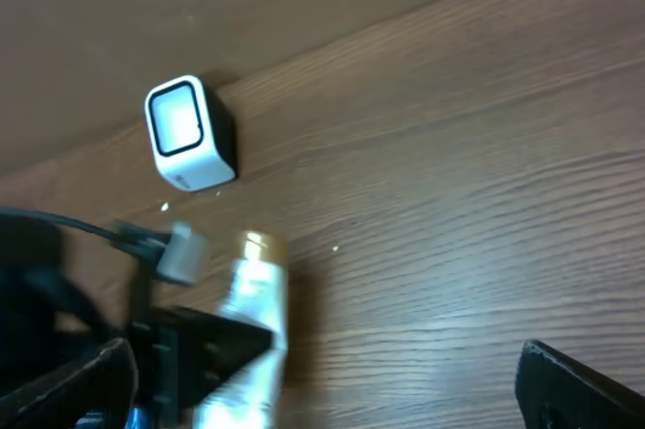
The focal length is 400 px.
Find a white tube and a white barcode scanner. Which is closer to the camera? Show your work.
White tube: pixel (236, 412), depth: about 36.4 cm
White barcode scanner: pixel (188, 116), depth: about 48.3 cm
Comparison: 36.4 < 48.3
Answer: white tube
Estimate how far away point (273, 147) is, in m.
0.516
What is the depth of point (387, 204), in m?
0.432
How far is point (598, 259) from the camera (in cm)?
34.3
